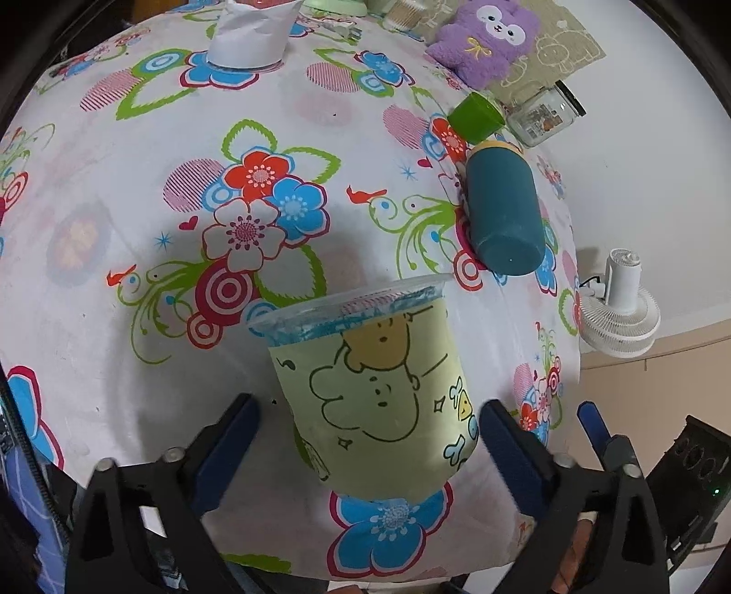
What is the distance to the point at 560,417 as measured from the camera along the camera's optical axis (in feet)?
0.773

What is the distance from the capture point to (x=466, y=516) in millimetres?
154

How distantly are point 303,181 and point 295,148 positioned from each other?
0.028 meters

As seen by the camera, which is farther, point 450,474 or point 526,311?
point 526,311

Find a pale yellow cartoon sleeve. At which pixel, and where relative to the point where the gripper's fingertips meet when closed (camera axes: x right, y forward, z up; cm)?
(379, 389), offset (0.3, -5.8, 1.6)

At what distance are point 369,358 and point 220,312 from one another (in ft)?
0.263

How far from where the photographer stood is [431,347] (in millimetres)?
79

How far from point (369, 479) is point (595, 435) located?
0.217m

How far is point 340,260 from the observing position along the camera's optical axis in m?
0.149

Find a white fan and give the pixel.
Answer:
[622,311]

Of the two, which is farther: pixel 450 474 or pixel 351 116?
pixel 351 116

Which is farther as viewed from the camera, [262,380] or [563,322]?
[563,322]

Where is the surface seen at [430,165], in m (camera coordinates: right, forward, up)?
(0.051, 0.205, 0.127)

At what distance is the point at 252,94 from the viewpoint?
0.464ft

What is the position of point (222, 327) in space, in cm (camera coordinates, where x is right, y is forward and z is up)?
(-6.5, 11.3, -0.4)

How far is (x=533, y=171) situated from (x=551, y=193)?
5.2 centimetres

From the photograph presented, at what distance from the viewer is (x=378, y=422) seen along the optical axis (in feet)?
0.241

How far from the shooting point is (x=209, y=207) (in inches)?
4.67

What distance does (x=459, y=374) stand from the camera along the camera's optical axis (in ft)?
0.295
